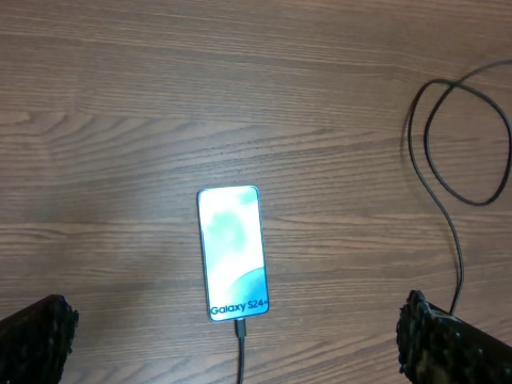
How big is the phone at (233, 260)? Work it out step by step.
Actual size ≈ 15.8 cm
Edges: (227, 188), (239, 318)
Size in the image = sqrt((239 - 227)^2 + (318 - 188)^2) = 131 px
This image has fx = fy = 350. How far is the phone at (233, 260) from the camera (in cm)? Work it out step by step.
Depth = focal length * actual size / size in the image = 350 * 15.8 / 131 = 42.2 cm
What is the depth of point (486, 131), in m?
0.555
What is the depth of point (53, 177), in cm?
38.3
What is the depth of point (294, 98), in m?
0.469
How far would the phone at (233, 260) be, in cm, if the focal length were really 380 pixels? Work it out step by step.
Depth = focal length * actual size / size in the image = 380 * 15.8 / 131 = 45.8 cm
